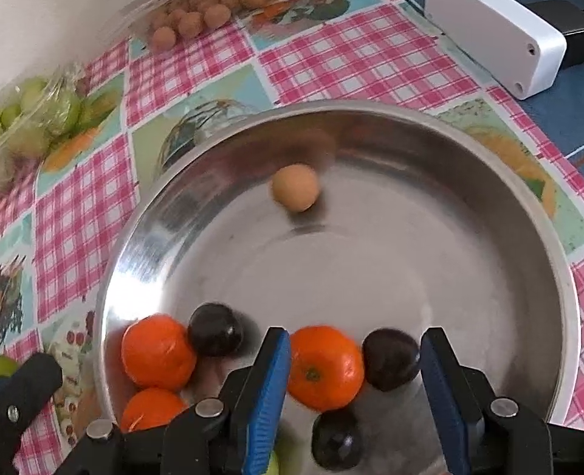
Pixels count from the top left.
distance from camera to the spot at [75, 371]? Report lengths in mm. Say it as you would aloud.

Two hundred ten millimetres

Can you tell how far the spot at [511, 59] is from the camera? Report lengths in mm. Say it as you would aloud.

One hundred eighty millimetres

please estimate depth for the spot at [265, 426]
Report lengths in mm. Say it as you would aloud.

Eighty-one millimetres

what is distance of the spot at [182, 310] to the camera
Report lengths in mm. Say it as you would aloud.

Two hundred millimetres

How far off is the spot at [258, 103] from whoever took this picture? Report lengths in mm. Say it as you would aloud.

Two hundred forty-eight millimetres

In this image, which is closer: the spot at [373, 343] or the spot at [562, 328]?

The spot at [562, 328]

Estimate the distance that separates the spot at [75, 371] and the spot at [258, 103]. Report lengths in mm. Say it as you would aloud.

Two hundred twenty-two millimetres

